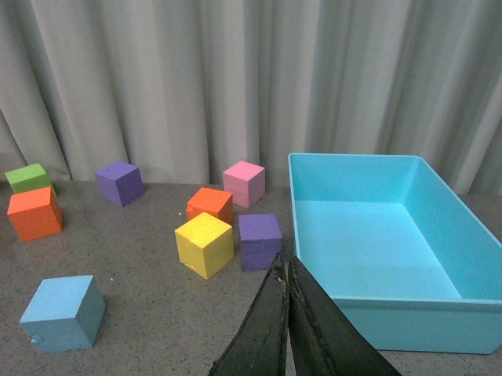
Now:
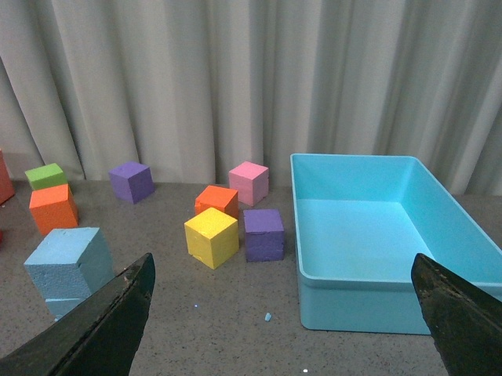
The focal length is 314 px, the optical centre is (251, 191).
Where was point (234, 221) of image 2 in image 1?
[229, 227]
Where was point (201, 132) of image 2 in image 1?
[193, 130]
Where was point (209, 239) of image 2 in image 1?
[201, 248]
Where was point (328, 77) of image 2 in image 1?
[327, 71]
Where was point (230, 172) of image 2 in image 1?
[225, 173]
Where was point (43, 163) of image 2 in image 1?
[25, 162]
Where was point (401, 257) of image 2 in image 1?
[405, 263]
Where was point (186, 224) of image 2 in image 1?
[177, 231]
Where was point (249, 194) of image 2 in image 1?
[245, 196]
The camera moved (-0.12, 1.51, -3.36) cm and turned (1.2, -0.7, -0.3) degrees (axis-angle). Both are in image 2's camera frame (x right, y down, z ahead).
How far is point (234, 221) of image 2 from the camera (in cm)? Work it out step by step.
Match in image 1: (229, 227)
Lens distortion: small
With the camera's turn undone = (229, 227) rotated by (-1.2, 0.7, 0.3) degrees = (233, 234)
Shift in y = 234 − 221 = 13 px
Pixels from centre = 234 − 191 = 43 px
Depth = (focal length × move down − pixels from centre × move ahead) / shift = (314 × 1.51 − 43 × (-3.36)) / 13 = (474.14 − (-144.48)) / 13 = 618.62 / 13 = 47.6 cm
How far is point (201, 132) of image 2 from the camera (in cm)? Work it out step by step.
Match in image 1: (193, 130)
Lens distortion: small
With the camera's turn undone = (193, 130) rotated by (-1.2, 0.7, 0.3) degrees = (197, 137)
Shift in y = 137 − 132 = 5 px, too small to triangulate
Estimated depth ≈ 65.9 cm
